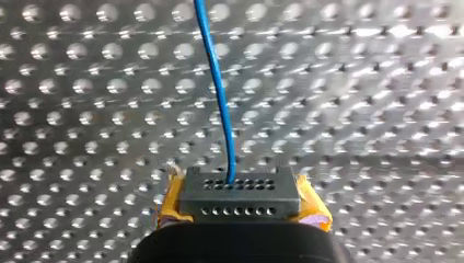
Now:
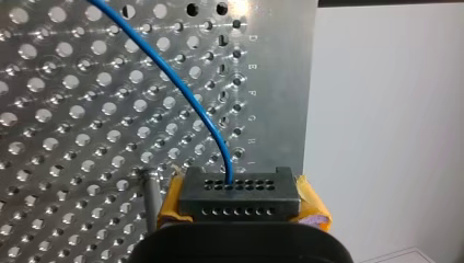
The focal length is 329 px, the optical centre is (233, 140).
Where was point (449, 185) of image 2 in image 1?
out of view
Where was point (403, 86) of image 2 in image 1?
out of view
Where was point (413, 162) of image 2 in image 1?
out of view
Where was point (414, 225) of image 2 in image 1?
out of view
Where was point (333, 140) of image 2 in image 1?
out of view
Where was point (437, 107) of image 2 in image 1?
out of view
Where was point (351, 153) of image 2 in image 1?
out of view
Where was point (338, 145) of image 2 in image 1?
out of view
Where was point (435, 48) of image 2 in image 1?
out of view
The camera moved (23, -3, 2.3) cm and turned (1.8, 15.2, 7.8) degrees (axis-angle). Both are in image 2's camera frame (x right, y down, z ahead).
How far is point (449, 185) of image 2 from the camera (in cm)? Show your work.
Match in image 1: out of view, so can't triangulate
Depth ≈ 140.0 cm
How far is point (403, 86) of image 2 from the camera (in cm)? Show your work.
Match in image 1: out of view, so can't triangulate
Depth ≈ 113.0 cm
